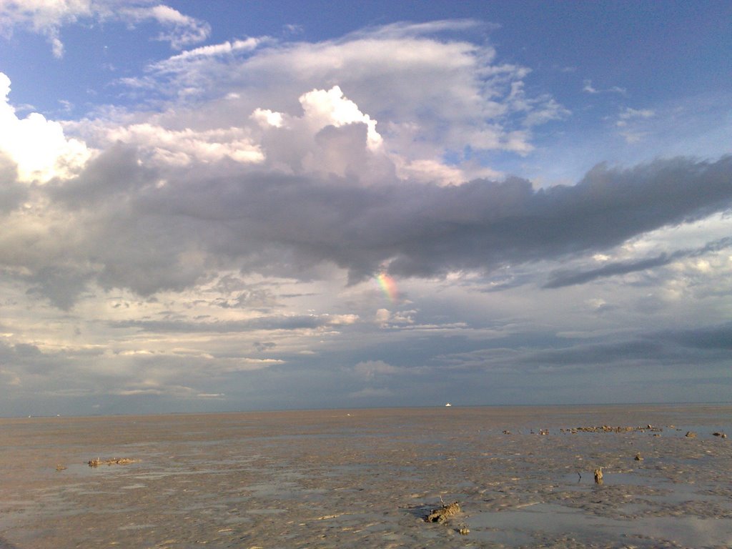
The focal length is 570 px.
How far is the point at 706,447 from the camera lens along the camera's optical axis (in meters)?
37.4

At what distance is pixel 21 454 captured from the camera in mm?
46312

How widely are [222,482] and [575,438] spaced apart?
1243 inches

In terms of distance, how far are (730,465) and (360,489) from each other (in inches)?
771

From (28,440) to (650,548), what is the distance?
69.4 m

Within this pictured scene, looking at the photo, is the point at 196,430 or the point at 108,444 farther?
the point at 196,430

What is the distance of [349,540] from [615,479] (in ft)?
49.9

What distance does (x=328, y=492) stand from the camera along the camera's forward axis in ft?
80.3

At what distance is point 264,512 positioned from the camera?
2077cm

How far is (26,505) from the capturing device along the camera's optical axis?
23.4 meters

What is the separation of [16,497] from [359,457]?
19.7 meters

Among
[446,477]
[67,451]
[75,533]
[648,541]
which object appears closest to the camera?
[648,541]

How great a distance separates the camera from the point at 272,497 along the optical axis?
78.0ft

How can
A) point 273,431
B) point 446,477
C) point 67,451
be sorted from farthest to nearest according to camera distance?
point 273,431 > point 67,451 > point 446,477

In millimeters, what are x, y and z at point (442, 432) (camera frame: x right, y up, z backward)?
(8020, -16526, -59094)

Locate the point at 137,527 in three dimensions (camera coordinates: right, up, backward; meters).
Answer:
(-7.65, -8.47, -18.97)

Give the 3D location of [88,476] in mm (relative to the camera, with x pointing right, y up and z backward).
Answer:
(-15473, -11252, -31547)

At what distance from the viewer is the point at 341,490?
82.6ft

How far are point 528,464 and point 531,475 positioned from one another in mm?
4002

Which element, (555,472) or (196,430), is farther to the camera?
(196,430)

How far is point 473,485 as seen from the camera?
1000 inches

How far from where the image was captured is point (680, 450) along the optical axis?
119 ft
